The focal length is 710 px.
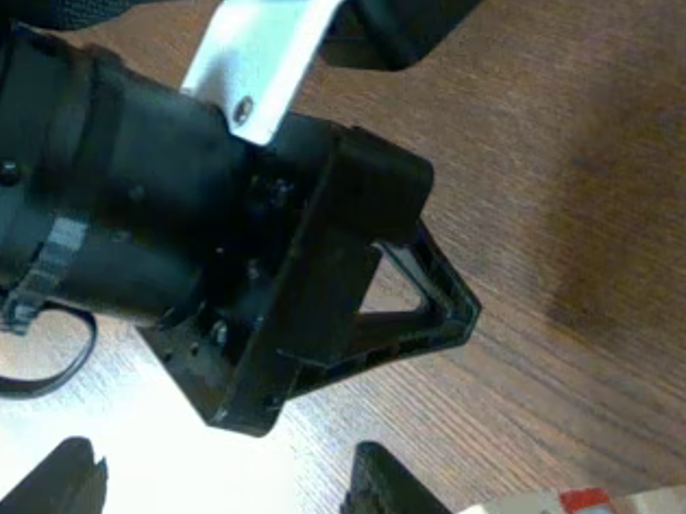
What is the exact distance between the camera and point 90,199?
0.439 feet

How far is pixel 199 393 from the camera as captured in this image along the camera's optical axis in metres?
0.149

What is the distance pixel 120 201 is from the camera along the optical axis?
137 millimetres

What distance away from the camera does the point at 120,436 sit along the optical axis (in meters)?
0.349

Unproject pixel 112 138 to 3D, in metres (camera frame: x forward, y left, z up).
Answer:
(0.135, 0.046, 0.024)

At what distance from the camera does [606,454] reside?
0.756ft

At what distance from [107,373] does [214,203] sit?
0.809 ft

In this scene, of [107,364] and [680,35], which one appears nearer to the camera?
[680,35]

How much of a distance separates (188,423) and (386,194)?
0.705 ft

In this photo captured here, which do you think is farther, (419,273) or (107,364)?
(107,364)

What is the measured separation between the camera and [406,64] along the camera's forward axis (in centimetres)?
17.2

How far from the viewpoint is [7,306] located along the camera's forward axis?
0.482 feet

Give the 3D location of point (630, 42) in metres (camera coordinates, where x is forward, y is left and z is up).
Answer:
(0.249, -0.093, 0.072)

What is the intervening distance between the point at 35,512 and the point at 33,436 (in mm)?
364

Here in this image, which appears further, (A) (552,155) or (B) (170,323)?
(A) (552,155)

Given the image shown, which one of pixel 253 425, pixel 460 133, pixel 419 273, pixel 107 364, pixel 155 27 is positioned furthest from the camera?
pixel 155 27

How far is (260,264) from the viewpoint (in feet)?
0.478

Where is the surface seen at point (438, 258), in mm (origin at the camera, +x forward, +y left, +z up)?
(214, -27, 0)

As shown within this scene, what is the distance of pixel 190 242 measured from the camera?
149 mm

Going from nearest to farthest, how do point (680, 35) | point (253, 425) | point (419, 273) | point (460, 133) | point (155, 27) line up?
point (253, 425)
point (419, 273)
point (680, 35)
point (460, 133)
point (155, 27)

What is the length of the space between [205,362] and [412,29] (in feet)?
0.294

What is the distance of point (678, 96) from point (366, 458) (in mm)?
194

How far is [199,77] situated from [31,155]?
6.7cm
